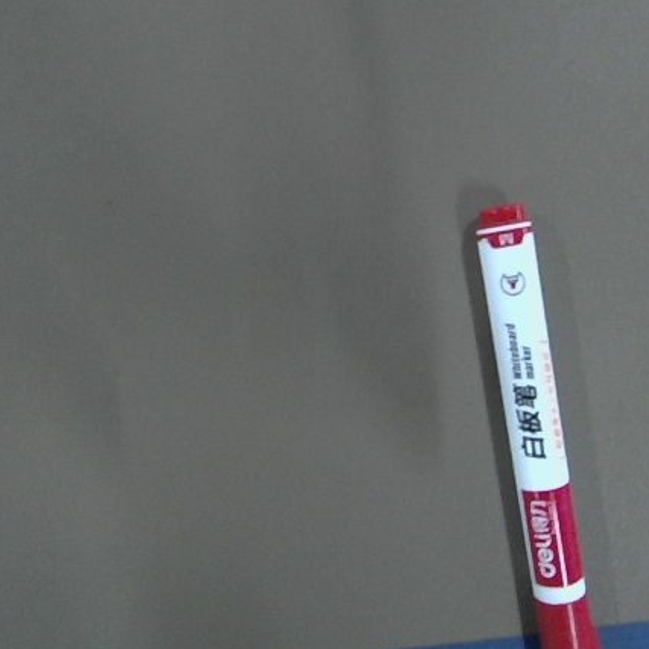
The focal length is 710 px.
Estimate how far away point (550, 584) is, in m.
0.208
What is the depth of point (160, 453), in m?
0.214
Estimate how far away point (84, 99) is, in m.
0.207
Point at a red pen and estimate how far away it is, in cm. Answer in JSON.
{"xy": [505, 236], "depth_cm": 19.8}
